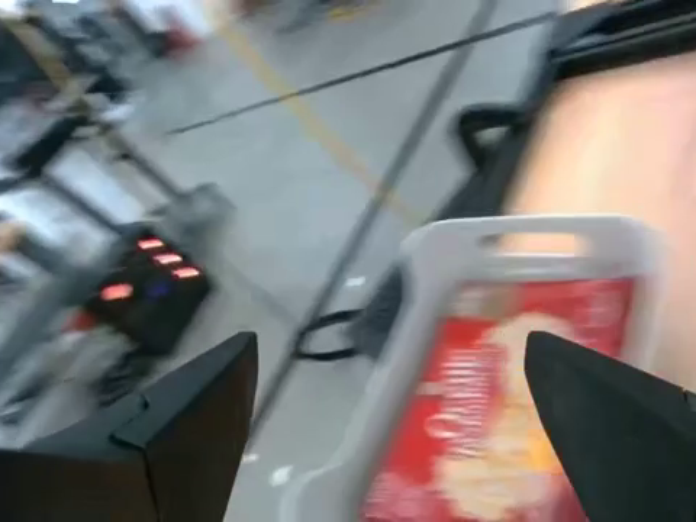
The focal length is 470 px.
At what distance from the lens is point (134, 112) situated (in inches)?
225.42

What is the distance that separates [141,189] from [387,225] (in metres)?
2.23

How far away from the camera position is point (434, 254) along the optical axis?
0.30 m

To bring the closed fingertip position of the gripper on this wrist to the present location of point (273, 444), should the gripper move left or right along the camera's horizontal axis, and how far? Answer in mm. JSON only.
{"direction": "left", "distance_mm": 249}

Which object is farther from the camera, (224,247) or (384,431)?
(224,247)

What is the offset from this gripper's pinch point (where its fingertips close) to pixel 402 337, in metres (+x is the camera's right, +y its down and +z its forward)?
(0.024, 0.027, 0.180)

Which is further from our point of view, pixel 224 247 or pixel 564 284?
pixel 224 247

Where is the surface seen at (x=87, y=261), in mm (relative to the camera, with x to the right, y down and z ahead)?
(-1213, 4, 2170)

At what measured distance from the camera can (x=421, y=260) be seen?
29.7cm

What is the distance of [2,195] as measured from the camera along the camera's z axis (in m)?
2.22

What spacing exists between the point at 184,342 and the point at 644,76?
2.13m

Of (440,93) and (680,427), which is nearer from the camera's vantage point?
(680,427)

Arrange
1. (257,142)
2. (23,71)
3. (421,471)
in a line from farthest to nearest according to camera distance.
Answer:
(257,142) → (23,71) → (421,471)

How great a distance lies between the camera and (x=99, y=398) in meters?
2.21

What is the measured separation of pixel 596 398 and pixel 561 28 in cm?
47.2

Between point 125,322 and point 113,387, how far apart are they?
424 millimetres

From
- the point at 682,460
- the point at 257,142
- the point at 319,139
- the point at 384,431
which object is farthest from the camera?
the point at 257,142

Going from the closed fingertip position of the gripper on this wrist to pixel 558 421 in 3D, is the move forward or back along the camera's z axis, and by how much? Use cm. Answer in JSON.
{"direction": "back", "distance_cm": 1.7}

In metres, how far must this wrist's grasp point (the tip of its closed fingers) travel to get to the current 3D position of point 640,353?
0.13

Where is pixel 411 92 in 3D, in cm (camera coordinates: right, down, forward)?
(32.2, -86.3, 240.7)

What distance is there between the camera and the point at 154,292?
2132 millimetres

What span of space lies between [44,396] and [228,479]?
8.917ft

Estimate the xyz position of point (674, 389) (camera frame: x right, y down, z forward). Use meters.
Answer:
(0.053, 0.021, 0.075)

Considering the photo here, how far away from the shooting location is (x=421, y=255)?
0.971 feet

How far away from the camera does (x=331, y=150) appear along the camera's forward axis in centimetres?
251.7

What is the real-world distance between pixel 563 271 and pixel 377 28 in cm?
337.3

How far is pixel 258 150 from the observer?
3.12 m
